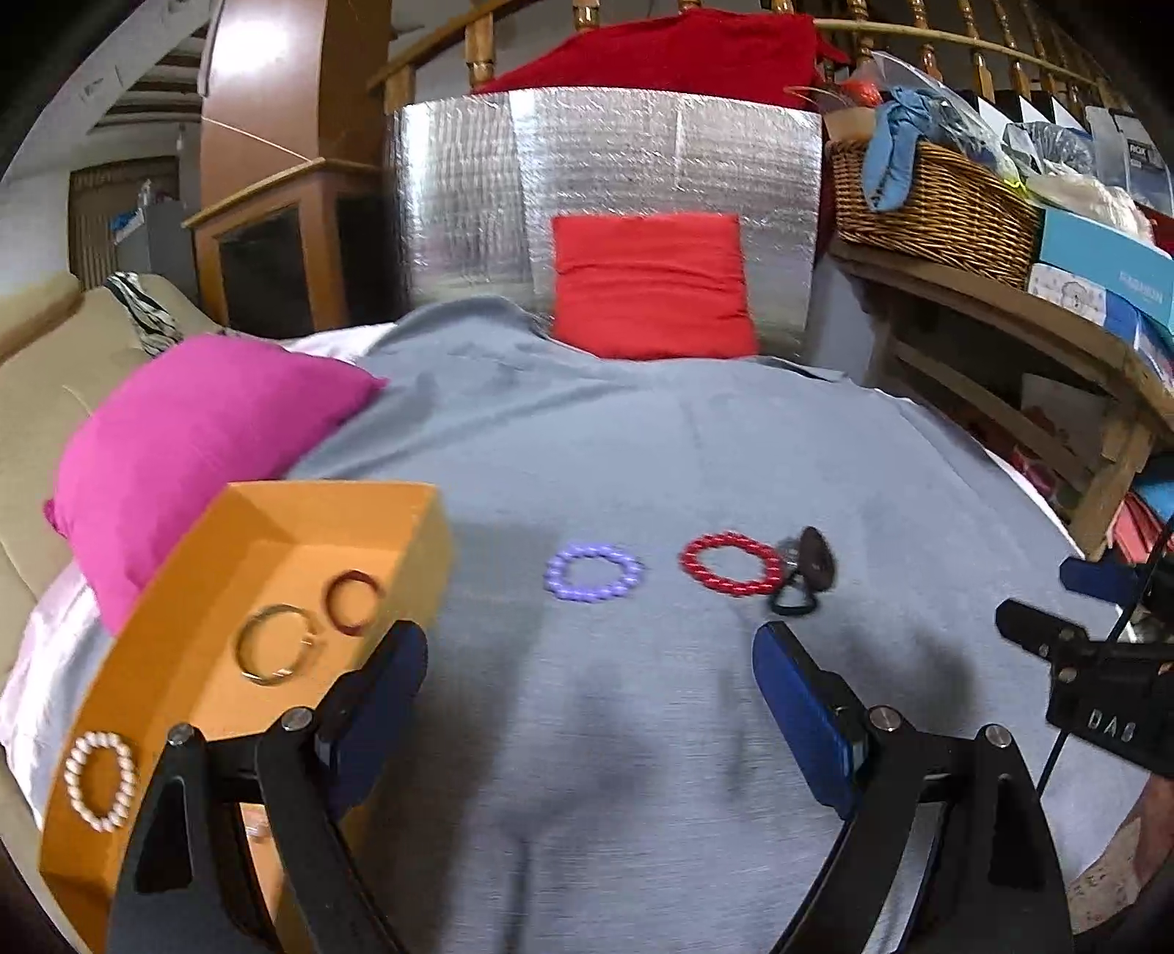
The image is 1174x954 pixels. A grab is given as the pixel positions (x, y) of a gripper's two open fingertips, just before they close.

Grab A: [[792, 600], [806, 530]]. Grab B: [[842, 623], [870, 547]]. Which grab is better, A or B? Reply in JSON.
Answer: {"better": "A", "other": "misses"}

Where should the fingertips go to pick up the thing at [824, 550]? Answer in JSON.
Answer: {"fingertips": [[793, 603], [824, 530]]}

